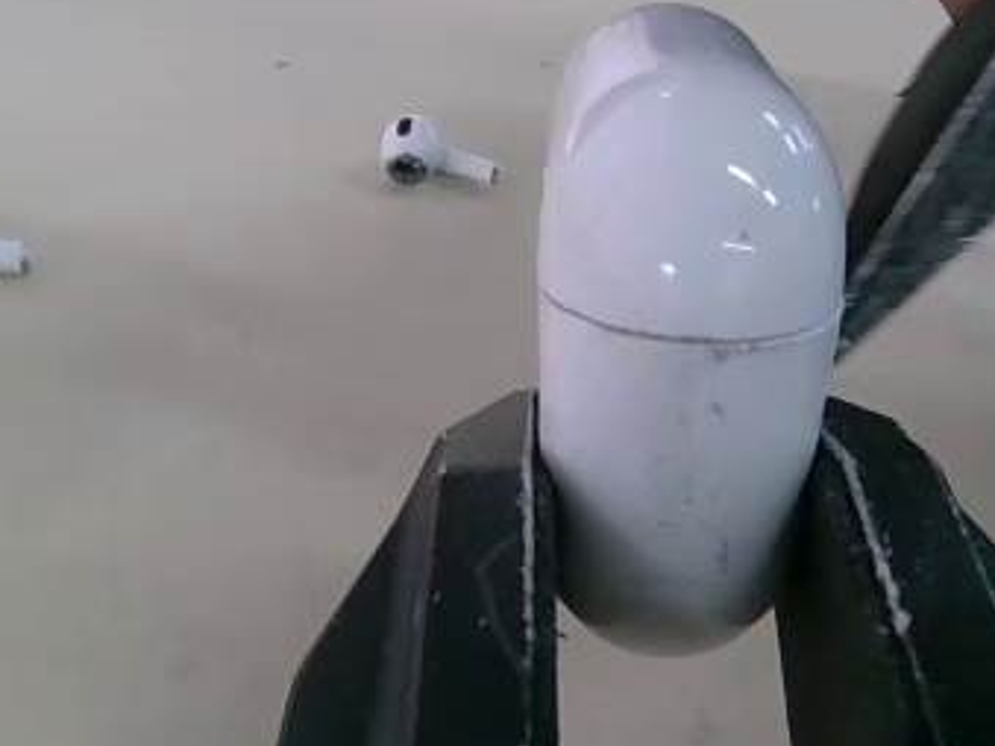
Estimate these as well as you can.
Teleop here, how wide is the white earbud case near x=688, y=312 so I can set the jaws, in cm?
2.0

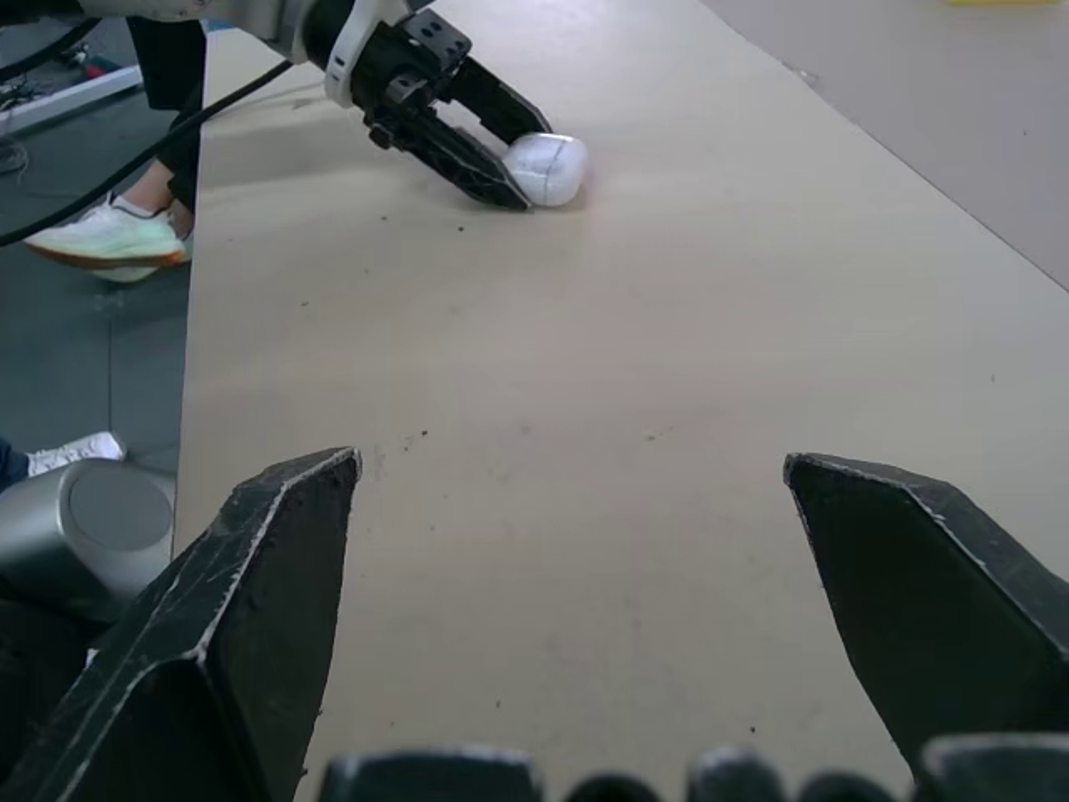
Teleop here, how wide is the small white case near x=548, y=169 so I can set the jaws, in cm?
4.1

